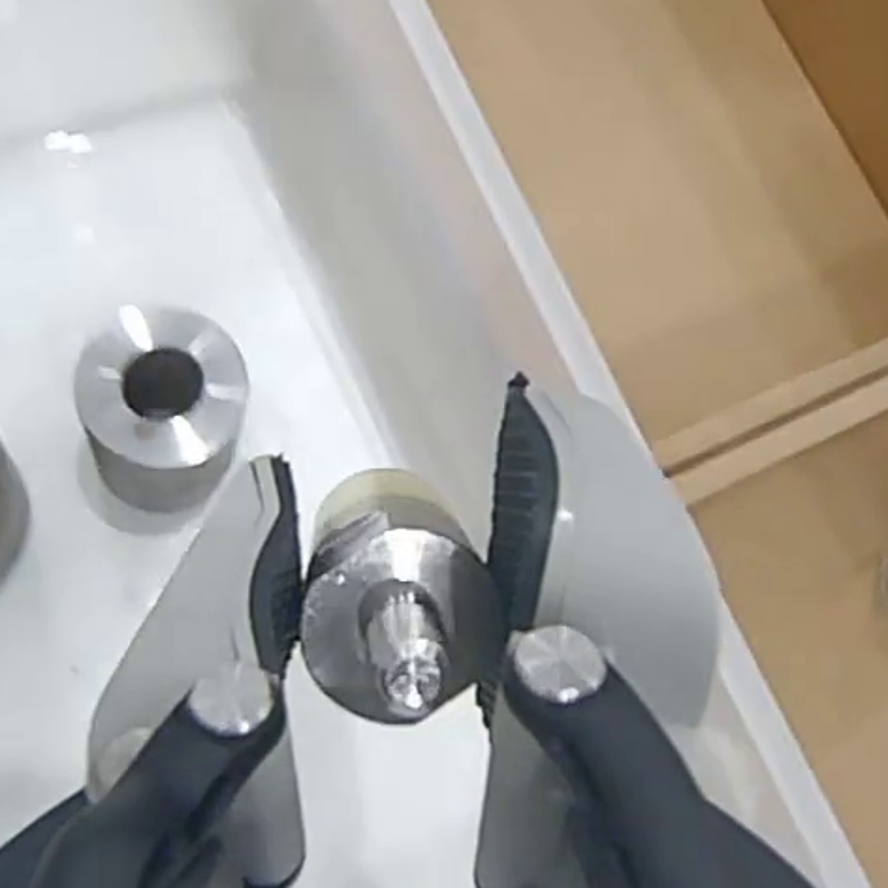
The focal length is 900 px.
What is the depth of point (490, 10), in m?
0.311
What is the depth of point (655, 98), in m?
0.319
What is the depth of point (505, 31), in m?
0.311
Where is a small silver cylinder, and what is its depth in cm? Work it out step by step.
Position in the image: (162, 384)
Endpoints: (76, 408), (245, 408)
Size in pixels = 245 - 76 = 169 px
True size ≈ 3.6 cm
Distance = focal length × true size / size in pixels = 900 × 3.6 / 169 = 19.2 cm
